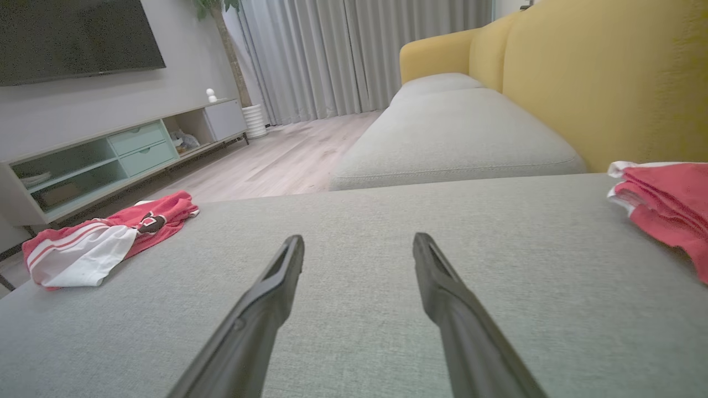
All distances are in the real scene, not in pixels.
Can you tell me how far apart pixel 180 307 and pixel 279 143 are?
2.720 metres

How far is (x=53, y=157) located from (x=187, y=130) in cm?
108.9

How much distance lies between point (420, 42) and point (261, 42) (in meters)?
2.170

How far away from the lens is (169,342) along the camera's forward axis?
226 millimetres

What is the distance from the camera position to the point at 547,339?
170 mm

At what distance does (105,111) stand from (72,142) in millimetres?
566

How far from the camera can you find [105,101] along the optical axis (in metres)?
1.973

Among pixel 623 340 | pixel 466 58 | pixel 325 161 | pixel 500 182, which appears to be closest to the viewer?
pixel 623 340

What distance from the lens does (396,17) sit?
119.20 inches

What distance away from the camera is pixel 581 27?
0.603 meters

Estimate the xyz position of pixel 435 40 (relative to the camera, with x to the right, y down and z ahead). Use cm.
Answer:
(72.1, -161.5, 239.3)

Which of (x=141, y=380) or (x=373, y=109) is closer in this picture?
(x=141, y=380)

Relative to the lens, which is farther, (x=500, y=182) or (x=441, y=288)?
(x=500, y=182)

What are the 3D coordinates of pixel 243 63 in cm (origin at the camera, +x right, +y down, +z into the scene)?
(-143.4, -203.4, 347.5)

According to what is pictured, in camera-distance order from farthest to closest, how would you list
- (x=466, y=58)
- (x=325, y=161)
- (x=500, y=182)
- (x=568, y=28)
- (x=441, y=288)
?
(x=466, y=58) > (x=325, y=161) > (x=568, y=28) > (x=500, y=182) > (x=441, y=288)

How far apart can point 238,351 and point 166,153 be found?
255.9 centimetres

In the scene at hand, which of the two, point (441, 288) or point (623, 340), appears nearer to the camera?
point (441, 288)

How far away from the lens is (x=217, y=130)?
2.579m

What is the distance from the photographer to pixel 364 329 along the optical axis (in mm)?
201

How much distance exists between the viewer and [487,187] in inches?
14.76

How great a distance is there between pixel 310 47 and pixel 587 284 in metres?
3.943

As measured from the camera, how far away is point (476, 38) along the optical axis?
1977 mm

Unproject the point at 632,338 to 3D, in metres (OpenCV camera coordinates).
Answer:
(0.172, 0.073, 0.160)
